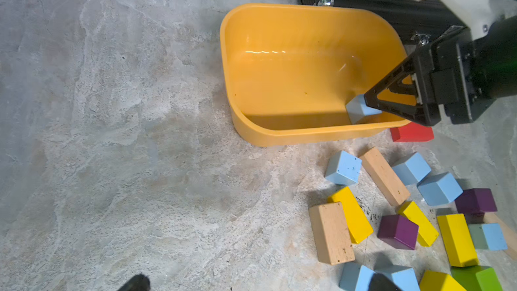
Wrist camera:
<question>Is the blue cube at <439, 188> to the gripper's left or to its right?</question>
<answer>right</answer>
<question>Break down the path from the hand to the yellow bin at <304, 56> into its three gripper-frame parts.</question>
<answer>71 mm right; 63 mm up; 302 mm forward</answer>
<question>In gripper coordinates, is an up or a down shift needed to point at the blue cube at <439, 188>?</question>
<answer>down</answer>
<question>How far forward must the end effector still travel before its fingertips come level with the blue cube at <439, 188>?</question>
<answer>around 176 mm</answer>
